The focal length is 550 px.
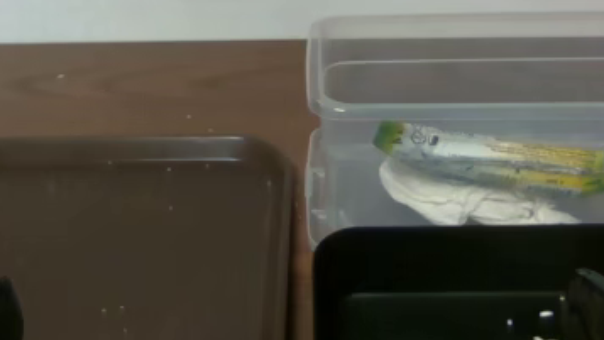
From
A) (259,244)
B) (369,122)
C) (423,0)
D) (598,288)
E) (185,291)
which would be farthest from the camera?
(423,0)

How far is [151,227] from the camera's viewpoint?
360 millimetres

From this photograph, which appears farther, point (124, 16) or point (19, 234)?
point (124, 16)

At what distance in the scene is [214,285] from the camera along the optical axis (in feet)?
1.05

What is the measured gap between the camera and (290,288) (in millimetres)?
319

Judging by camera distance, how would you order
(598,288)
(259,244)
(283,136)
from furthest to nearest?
(283,136) > (259,244) > (598,288)

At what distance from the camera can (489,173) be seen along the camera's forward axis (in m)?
0.31

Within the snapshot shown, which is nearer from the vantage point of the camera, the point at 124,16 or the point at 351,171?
the point at 351,171

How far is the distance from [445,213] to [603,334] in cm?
25.2

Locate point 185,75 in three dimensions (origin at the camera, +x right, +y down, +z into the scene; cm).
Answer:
(-11.8, -9.6, 54.5)

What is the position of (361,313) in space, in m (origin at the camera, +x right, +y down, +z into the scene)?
(0.031, 0.076, 0.304)

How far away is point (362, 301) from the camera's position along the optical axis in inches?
12.20

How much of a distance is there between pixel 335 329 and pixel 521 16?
0.794ft

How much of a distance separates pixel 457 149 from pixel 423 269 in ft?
0.22

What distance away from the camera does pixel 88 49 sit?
1.985 feet

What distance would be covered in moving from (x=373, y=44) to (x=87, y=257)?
0.759ft

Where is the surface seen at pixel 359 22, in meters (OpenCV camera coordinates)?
(0.039, -0.100, 0.368)

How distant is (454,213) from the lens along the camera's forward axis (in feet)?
1.10

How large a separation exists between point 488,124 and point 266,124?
217mm

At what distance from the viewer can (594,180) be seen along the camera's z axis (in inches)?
12.09

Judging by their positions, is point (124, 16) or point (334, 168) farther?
point (124, 16)

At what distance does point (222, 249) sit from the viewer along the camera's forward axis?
13.51 inches

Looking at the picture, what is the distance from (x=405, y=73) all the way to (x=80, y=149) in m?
0.26
